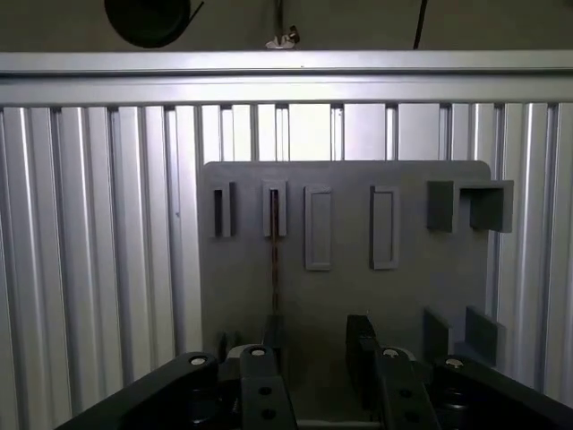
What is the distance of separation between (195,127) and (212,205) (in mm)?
61

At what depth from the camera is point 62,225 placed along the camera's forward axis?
25.4 centimetres

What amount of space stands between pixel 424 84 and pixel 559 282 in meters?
0.181

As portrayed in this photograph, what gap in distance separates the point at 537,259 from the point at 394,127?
5.82 inches

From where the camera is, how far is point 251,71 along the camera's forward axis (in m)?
0.246

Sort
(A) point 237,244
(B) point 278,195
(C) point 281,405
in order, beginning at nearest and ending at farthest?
(C) point 281,405 → (B) point 278,195 → (A) point 237,244

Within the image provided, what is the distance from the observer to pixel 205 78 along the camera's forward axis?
248 mm

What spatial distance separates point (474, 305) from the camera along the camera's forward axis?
0.259 m

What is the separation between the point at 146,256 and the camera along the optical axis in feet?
0.840

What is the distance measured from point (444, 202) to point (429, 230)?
33 mm

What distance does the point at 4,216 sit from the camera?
0.250 m

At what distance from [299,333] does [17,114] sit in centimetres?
25.1

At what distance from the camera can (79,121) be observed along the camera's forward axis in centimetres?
24.6

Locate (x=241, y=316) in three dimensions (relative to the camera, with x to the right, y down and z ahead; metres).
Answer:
(-0.033, 0.070, 0.254)

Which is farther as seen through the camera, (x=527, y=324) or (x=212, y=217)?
(x=527, y=324)

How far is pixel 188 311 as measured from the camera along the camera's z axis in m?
0.260

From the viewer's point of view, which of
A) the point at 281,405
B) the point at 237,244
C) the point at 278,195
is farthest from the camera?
the point at 237,244

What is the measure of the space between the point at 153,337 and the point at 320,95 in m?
0.214

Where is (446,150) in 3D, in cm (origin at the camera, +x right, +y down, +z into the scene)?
(11.6, -5.0, 25.7)

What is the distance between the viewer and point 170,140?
0.251 metres

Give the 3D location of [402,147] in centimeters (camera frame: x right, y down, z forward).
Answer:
(8.3, -5.1, 25.4)

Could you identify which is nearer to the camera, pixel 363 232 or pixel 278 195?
pixel 278 195

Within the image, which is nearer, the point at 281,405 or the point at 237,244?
the point at 281,405
